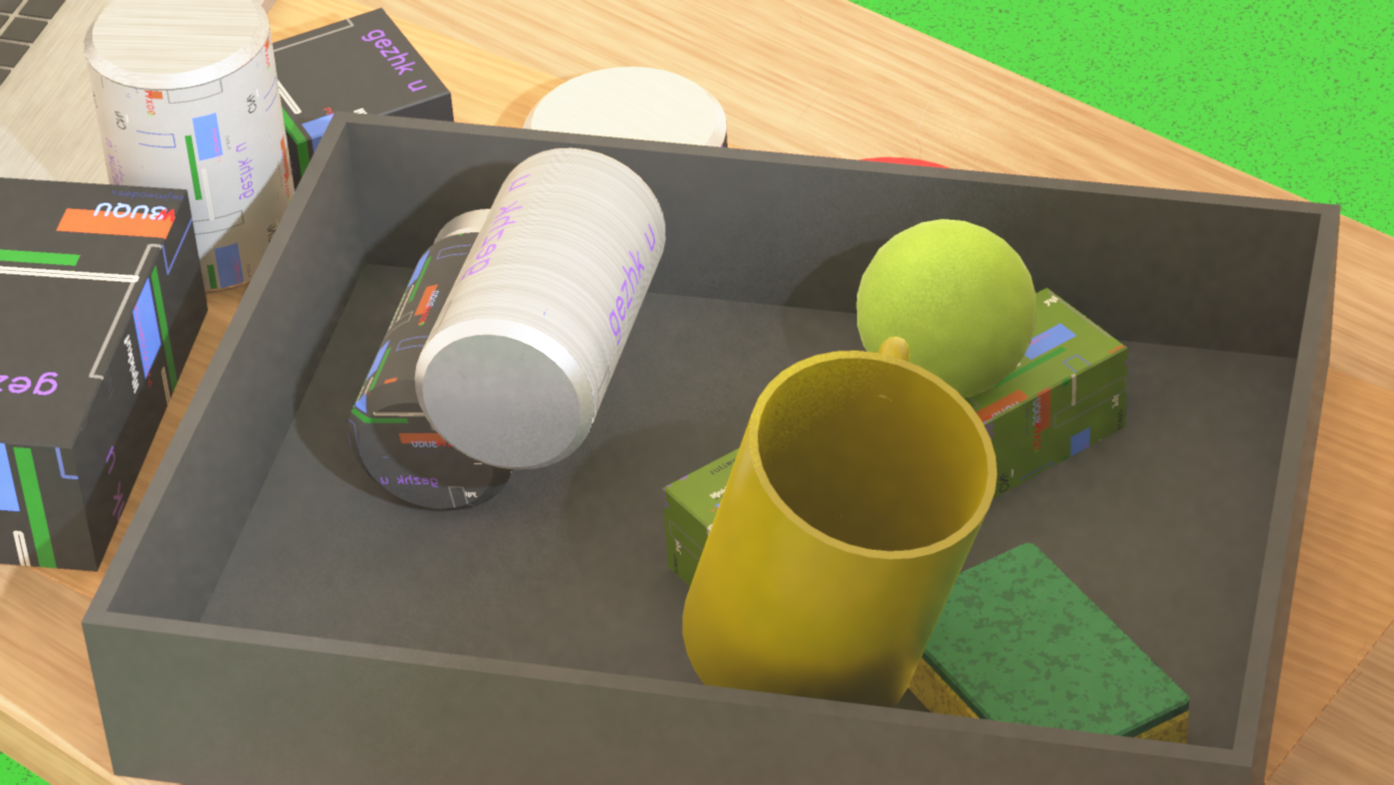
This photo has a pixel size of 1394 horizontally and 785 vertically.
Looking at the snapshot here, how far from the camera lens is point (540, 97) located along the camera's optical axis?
1.657m

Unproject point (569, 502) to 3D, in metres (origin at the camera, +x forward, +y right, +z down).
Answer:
(1.450, -0.049, 0.042)

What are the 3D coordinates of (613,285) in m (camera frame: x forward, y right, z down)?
(1.384, -0.030, -0.039)

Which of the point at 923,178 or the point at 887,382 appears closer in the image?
the point at 887,382

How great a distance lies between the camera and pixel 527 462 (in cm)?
137.0

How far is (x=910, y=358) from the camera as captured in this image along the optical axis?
4.555 feet

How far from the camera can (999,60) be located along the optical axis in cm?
299.6

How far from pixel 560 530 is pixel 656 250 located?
0.366 ft

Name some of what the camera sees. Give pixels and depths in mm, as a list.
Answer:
- can (196, 120): 1504 mm

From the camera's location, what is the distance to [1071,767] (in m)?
1.245

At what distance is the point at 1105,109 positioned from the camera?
9.643 ft

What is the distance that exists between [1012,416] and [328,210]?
0.954 feet

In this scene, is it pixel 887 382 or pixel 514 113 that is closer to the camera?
pixel 887 382

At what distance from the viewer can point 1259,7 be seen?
303.2cm

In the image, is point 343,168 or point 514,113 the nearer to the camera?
point 343,168

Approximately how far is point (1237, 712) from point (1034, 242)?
22.8 cm

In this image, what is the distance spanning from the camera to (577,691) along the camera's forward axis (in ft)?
4.182

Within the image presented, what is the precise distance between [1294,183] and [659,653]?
1.561m
